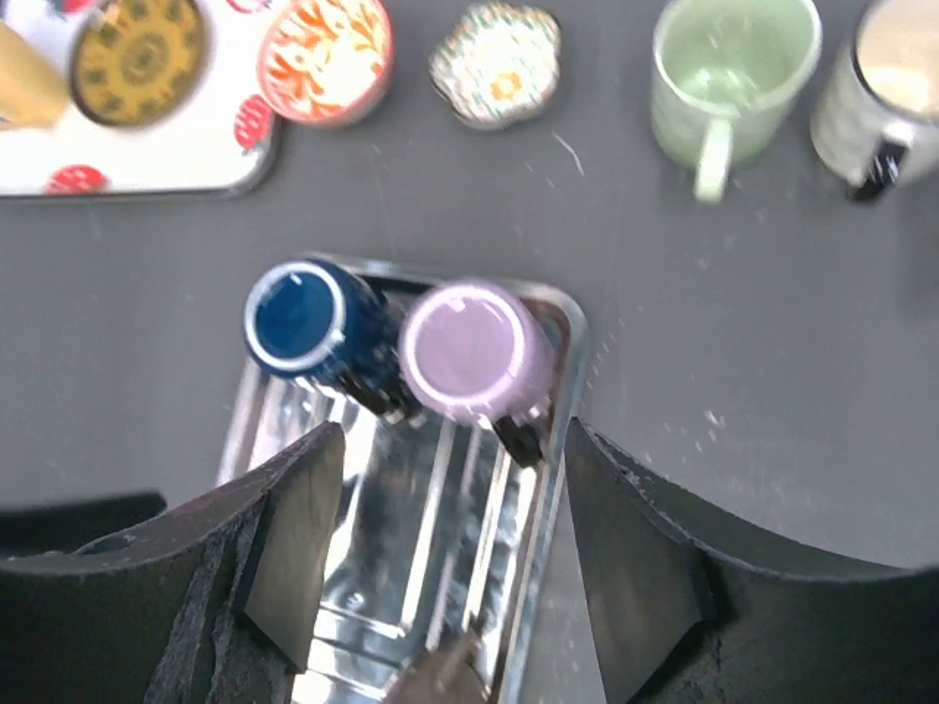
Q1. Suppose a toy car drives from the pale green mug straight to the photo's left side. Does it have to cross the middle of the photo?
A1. yes

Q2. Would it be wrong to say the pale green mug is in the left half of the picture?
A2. yes

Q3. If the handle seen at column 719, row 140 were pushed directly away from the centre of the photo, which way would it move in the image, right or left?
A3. right

